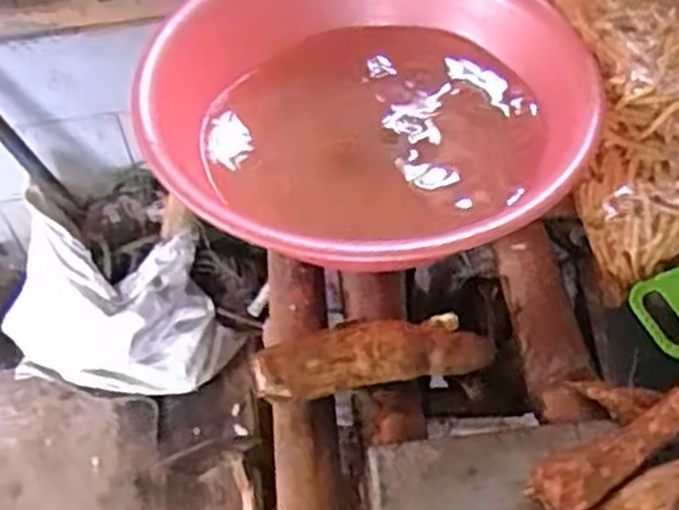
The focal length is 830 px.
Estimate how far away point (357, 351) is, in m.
0.639
